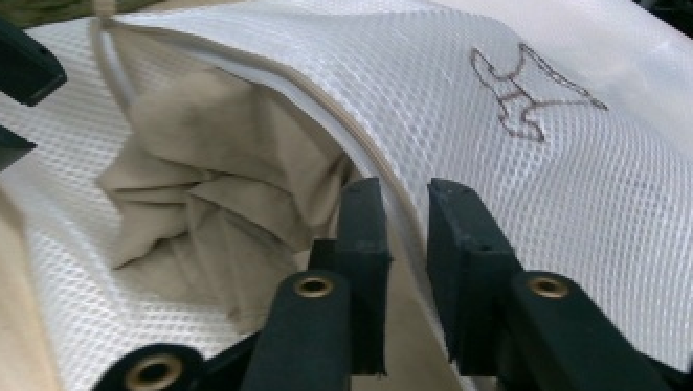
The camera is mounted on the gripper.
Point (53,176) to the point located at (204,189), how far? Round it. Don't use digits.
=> three inches
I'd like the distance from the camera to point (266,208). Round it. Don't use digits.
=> seven inches
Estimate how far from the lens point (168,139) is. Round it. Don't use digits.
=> seven inches
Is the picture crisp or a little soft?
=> A little soft and grainy
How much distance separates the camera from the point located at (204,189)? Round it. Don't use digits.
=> seven inches
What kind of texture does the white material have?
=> A mesh of tiny holes
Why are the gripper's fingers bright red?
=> They aren't red; they're dark, nearly black
